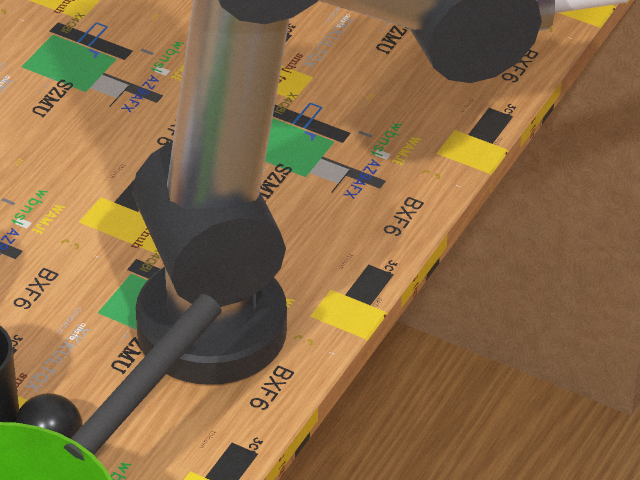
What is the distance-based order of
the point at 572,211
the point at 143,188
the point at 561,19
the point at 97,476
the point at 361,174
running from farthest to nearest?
the point at 572,211 → the point at 561,19 → the point at 361,174 → the point at 143,188 → the point at 97,476

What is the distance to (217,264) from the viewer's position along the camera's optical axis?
2164mm

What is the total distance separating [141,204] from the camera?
7.243 feet

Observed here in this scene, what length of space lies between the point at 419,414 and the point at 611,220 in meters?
0.379

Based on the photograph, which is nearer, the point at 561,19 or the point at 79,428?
the point at 79,428

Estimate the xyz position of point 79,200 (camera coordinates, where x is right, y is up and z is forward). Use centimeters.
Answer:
(-21.9, 3.6, 241.6)

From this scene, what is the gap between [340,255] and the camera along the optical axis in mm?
2367

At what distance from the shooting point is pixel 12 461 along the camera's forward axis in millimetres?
2098

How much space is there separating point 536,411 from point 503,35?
1194mm

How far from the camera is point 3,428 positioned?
207.2cm

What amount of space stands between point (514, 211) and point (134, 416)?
1.014 m

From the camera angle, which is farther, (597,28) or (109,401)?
(597,28)

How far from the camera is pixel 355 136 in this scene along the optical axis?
8.133 feet

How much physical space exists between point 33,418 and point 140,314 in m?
0.158

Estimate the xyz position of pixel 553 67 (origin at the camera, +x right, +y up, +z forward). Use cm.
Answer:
(22.5, 16.6, 255.0)

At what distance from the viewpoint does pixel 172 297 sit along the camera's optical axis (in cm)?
224.0

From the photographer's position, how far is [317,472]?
3209 millimetres

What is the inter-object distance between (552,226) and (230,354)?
3.187 feet

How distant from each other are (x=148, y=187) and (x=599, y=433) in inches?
47.24

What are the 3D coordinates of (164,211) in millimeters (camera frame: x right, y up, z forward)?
(-127, 23, 2170)

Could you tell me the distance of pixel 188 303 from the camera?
2226mm

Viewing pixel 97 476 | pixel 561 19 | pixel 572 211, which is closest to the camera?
pixel 97 476

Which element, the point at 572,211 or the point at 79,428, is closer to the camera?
the point at 79,428
